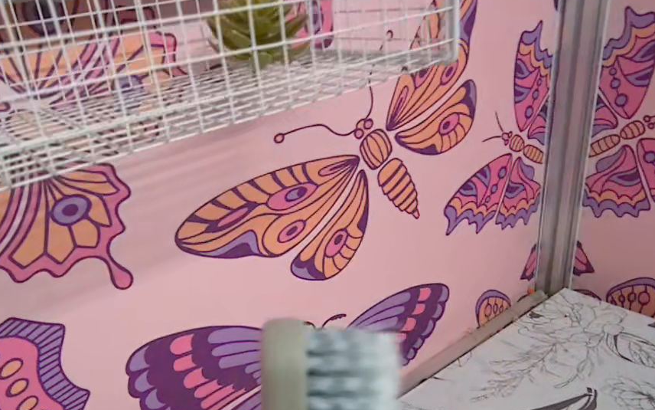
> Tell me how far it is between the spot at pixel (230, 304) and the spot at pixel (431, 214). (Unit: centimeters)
The segment joining the spot at pixel (230, 304) and the spot at pixel (431, 214) has a length of 25.0 centimeters.
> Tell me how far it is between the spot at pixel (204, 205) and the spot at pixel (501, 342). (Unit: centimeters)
The segment joining the spot at pixel (204, 205) and the spot at pixel (501, 342) has a length of 39.1 centimeters.
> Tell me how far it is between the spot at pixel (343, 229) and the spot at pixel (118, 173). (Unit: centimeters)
The segment joining the spot at pixel (343, 229) and the spot at pixel (118, 173) has a length of 21.5 centimeters.
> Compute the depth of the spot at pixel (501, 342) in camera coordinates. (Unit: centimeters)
The camera is separated from the spot at pixel (501, 342) by 60.2 centimeters.
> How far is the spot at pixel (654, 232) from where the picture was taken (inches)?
The z-distance from the camera to the spot at pixel (654, 232) is 25.2 inches.
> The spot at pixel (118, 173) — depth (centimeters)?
The camera sees the spot at pixel (118, 173) at a depth of 35.1 centimeters.
